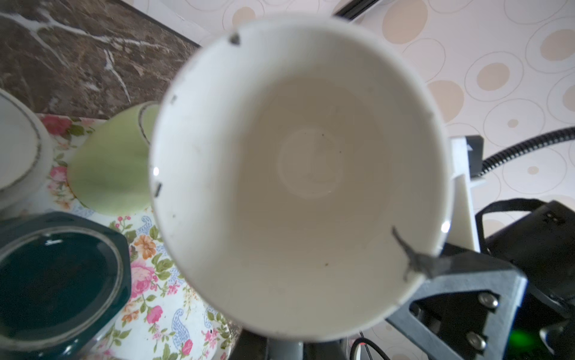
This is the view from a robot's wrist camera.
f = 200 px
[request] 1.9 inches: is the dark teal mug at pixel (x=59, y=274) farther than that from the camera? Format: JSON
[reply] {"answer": true}
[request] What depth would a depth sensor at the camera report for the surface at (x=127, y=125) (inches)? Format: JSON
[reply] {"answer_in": 6}
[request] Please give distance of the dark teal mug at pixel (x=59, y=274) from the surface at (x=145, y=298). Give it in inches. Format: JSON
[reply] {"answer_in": 6}
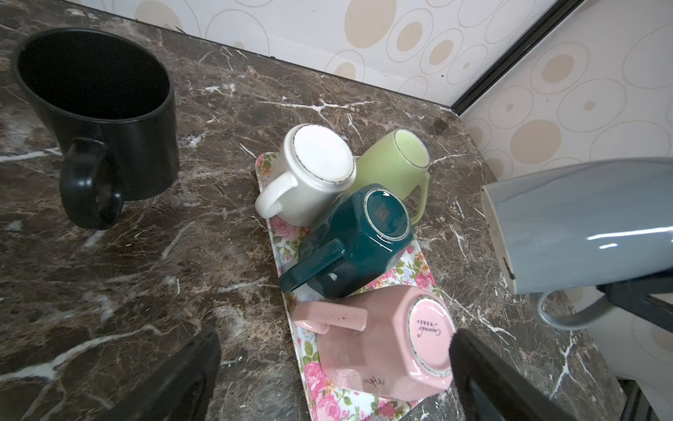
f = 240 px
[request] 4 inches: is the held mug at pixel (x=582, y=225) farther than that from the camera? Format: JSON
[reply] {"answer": true}
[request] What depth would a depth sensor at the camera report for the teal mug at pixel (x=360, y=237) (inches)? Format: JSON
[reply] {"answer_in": 7}
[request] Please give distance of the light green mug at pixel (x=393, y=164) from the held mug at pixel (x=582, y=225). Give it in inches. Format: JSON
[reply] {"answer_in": 6}
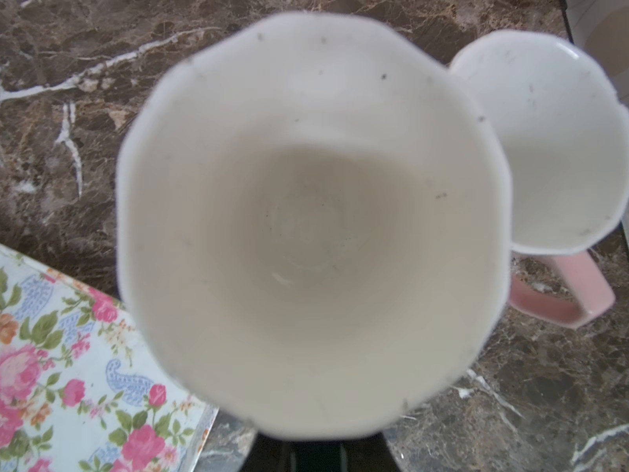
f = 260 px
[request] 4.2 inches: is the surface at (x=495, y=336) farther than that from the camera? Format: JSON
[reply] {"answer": true}
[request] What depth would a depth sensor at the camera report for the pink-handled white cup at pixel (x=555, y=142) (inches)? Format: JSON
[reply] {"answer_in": 5}
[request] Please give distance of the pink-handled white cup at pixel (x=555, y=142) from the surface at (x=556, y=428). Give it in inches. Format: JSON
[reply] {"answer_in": 8}
